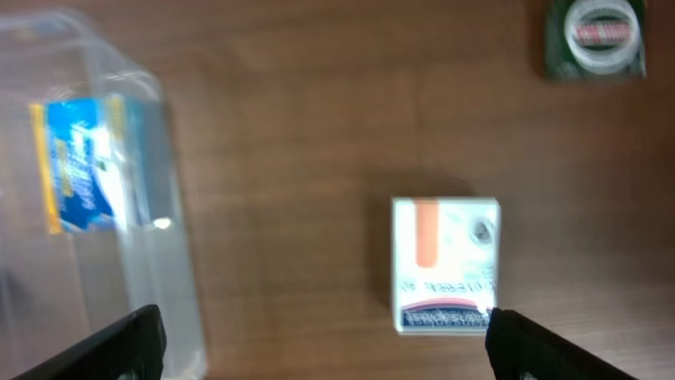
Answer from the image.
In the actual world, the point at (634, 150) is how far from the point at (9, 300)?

About 59.0 cm.

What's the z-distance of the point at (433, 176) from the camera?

About 32.4 cm.

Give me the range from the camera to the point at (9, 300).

About 34.4 cm.

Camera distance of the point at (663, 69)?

About 31.3 cm.

